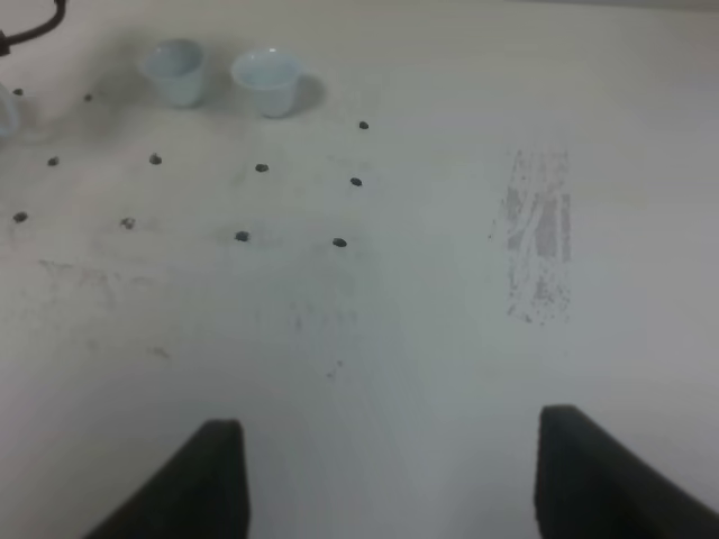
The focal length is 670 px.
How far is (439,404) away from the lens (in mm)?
403

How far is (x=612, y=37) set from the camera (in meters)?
0.64

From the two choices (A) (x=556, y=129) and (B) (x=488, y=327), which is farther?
(A) (x=556, y=129)

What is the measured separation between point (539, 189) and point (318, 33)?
0.939ft

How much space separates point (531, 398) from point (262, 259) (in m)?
0.21

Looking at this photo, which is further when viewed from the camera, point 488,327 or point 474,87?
point 474,87

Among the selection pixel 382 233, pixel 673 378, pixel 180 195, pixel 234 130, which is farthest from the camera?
pixel 234 130

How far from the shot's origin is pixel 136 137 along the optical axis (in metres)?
0.57

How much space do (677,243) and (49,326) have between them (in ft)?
1.41

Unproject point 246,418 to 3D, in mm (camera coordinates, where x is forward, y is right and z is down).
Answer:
(403, -66, 86)

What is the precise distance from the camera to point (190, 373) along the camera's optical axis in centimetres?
42.4

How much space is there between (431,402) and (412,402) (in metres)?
0.01

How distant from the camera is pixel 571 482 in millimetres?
101

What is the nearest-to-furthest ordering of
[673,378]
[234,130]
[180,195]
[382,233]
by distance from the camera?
[673,378] → [382,233] → [180,195] → [234,130]

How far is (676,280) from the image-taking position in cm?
45.6

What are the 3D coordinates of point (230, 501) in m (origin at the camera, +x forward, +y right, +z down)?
(0.107, -0.020, 0.036)

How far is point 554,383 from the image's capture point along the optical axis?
16.13 inches

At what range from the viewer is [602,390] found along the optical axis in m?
0.41

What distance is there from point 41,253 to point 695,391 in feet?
1.46

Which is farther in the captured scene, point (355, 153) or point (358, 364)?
point (355, 153)

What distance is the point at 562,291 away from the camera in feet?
1.49

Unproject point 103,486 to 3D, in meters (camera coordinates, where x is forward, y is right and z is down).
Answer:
(0.381, -0.141, 0.118)

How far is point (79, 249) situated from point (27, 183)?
9.3cm
